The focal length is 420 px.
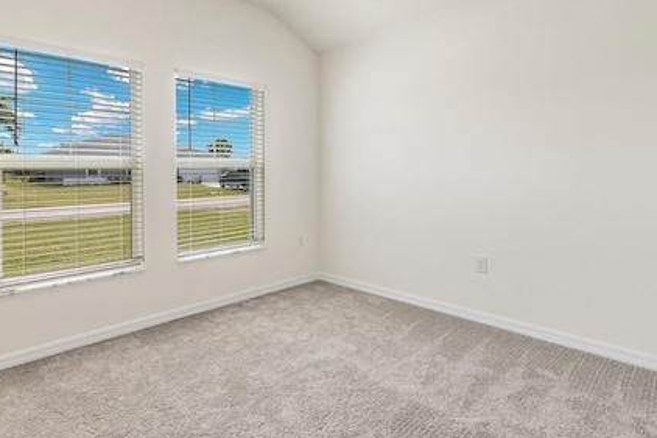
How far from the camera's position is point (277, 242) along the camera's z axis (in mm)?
4020

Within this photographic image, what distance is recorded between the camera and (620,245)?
9.15ft

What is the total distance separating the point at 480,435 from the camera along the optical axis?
2015 millimetres

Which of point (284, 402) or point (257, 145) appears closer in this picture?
point (284, 402)

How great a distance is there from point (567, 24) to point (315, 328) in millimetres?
2643

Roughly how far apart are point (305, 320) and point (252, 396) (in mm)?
1120

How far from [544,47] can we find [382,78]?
4.24 feet

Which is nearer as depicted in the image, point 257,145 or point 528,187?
point 528,187

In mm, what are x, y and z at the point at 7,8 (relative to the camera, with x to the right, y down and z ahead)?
(-1881, -1227, 2176)

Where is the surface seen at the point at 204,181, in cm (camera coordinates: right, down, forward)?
(-104, -32, 341)

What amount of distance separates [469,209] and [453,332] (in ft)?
3.00

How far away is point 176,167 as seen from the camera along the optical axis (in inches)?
123

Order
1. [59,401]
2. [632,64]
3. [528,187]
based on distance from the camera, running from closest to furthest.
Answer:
[59,401] < [632,64] < [528,187]

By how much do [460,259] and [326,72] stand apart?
219 centimetres

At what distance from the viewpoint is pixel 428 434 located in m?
2.01

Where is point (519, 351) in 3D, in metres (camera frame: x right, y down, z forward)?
(1.18, 0.81, 2.92)

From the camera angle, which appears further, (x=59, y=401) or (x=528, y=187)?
(x=528, y=187)

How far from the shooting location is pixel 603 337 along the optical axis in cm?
291

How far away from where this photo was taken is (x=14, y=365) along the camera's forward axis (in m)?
2.41

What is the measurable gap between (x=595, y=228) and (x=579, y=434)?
4.29 ft

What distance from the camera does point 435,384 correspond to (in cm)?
244

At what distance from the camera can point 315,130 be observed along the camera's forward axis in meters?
4.28

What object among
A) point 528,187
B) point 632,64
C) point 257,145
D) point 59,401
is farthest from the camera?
point 257,145
